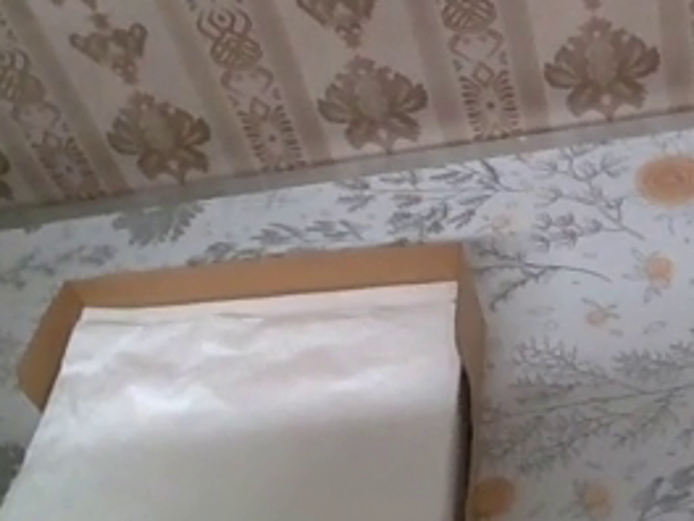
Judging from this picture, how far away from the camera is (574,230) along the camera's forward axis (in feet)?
1.783

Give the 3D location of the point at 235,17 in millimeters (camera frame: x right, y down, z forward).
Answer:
(-64, -142, 600)

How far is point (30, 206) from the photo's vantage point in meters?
0.725

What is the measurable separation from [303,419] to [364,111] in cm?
24.6

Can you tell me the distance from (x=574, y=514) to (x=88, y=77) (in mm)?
397

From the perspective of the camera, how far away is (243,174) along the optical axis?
2.225 feet

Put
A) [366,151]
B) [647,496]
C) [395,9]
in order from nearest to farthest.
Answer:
[647,496]
[395,9]
[366,151]

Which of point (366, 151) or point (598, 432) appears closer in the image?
point (598, 432)

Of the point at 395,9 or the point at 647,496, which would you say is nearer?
the point at 647,496

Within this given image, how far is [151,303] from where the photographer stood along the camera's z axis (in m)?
0.538

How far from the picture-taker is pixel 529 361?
0.494 m

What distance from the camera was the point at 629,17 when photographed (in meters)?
0.568

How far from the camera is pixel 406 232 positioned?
22.82 inches

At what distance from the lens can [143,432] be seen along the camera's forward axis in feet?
1.567

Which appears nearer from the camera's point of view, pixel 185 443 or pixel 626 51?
pixel 185 443

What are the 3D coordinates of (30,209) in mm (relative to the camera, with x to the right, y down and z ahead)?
(-209, -36, 718)

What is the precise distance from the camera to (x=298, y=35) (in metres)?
0.604

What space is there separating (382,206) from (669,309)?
0.604 feet

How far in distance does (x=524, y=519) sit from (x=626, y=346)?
0.100 meters

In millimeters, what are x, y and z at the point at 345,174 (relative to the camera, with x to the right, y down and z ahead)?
(1, -53, 631)

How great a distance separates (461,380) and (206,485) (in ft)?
0.377

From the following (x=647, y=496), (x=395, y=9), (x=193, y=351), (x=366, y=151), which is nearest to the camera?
(x=647, y=496)

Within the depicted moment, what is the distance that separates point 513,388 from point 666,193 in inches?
5.75
